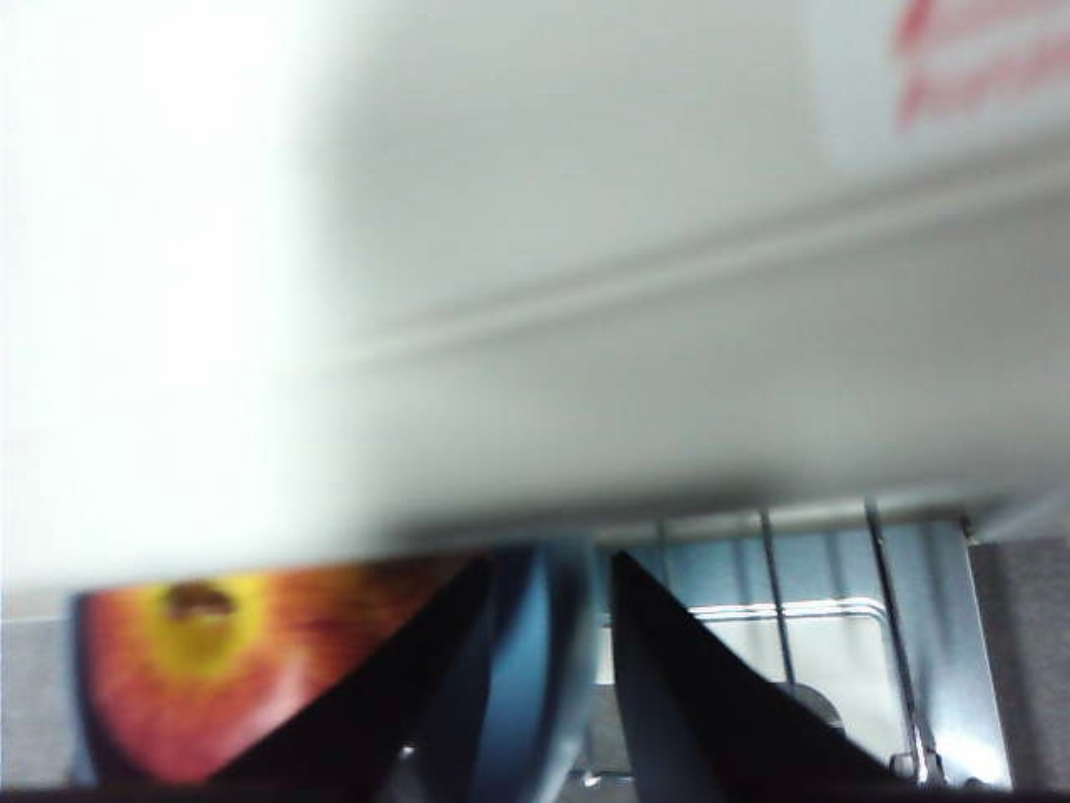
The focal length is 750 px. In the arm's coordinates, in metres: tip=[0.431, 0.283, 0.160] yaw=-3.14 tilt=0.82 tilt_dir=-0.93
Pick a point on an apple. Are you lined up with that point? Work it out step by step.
Apple: pixel (203, 671)
Where the gripper would land if lowered vertically: (734, 589)
Error right in the picture ≈ -0.061 m
Error up in the picture ≈ -0.016 m
Picture right, in the arm's axes = (cos(yaw), sin(yaw)) = (cos(-3.14), sin(-3.14)) = (-1.000, -0.002)
Picture up, in the arm's axes = (-sin(yaw), cos(yaw)) = (0.002, -1.000)
Move = error right · picture right + error up · picture up = -0.061 · (-1.000, -0.002) + (-0.016) · (0.002, -1.000) = (0.061, 0.016) m
Goal = tip + move = (0.431, 0.283) + (0.061, 0.016) = (0.492, 0.299) m
Length of the move = √(0.061² + 0.016²) = 0.063 m
Lined up (within 0.02 m)? 0.063 ≥ 0.02, so no
